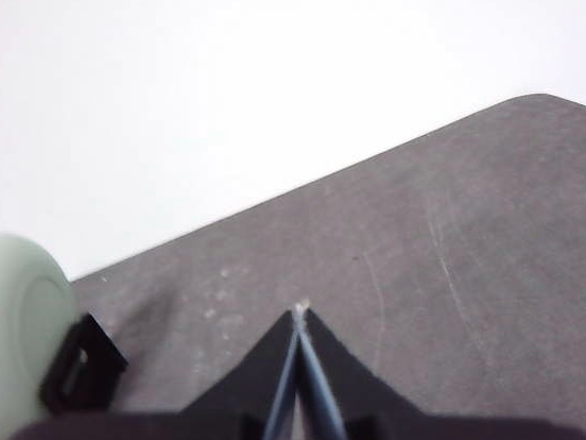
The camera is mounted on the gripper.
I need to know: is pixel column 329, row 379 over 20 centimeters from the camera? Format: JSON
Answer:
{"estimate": false}
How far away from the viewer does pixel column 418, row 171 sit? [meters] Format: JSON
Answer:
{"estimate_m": 0.69}
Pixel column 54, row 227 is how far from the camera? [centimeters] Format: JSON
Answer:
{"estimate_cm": 80}
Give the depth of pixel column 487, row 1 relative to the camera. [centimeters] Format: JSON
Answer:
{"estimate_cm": 73}
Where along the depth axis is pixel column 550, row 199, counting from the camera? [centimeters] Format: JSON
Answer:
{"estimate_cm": 50}
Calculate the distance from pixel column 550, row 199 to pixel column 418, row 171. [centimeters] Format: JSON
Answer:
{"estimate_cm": 21}
